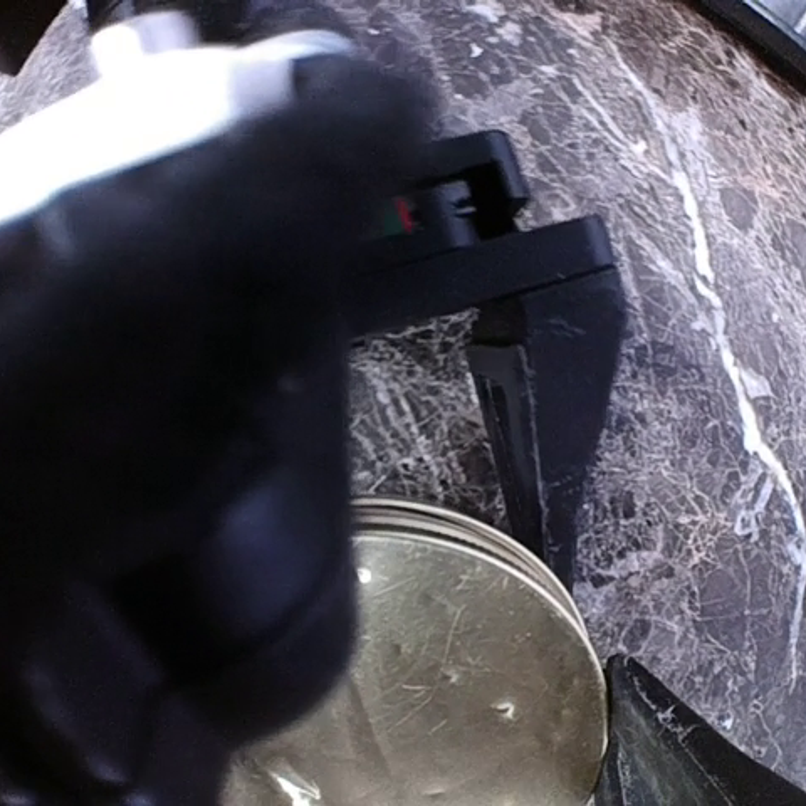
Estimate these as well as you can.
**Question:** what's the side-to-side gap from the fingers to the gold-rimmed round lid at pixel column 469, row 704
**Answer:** right: 1.6 cm

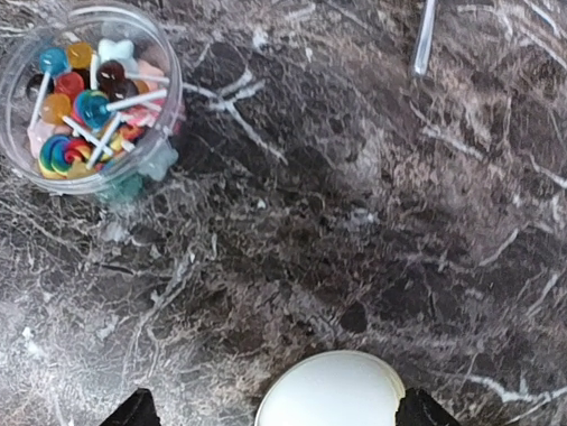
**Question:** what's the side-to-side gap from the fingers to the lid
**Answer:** right: 2.6 cm

